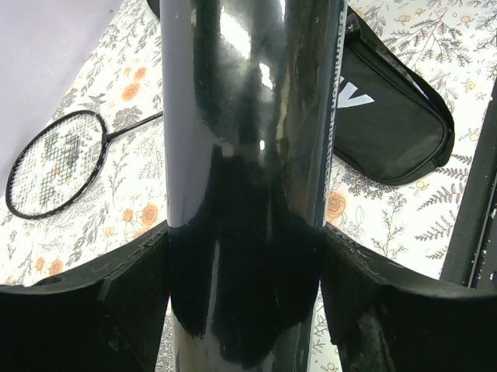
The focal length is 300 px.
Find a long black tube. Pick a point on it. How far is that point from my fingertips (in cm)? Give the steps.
Where the fingertips would meet: pixel (245, 228), depth ~ 14.9 cm
Long black tube: pixel (251, 66), depth ~ 8.8 cm
Forward = object depth - fingertip depth = 8.8 - 14.9 = -6.1 cm
Right of the fingertips ~ 0.2 cm
Down from the fingertips ~ -5.5 cm
Total distance = sqrt(forward**2 + right**2 + down**2) = sqrt((-6.1)**2 + 0.2**2 + (-5.5)**2) = 8.2 cm
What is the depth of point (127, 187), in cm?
45.8
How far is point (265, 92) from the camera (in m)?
0.089
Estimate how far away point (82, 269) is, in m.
0.085
